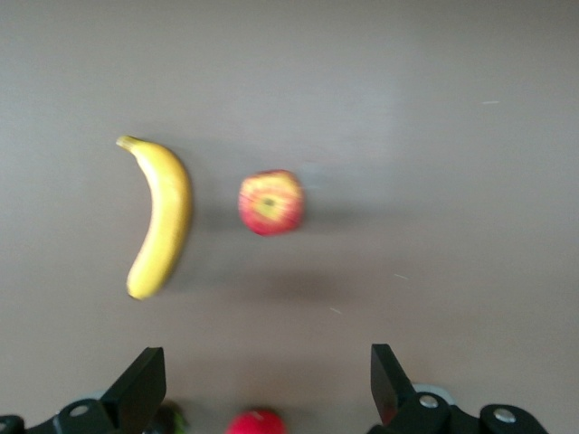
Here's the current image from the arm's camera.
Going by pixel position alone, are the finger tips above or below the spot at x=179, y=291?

In the photo, the finger tips are below the spot at x=179, y=291.

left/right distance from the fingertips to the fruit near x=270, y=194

It's 0.5 in to the left.

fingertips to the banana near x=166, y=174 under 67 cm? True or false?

True.

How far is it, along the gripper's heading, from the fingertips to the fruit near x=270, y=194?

Around 7.6 in to go.

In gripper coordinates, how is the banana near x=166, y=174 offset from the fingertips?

It's 5.0 in to the left, 3.7 in up and 8.9 in forward.

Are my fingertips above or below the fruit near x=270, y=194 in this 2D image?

In the 2D image, the fingertips are below the fruit near x=270, y=194.

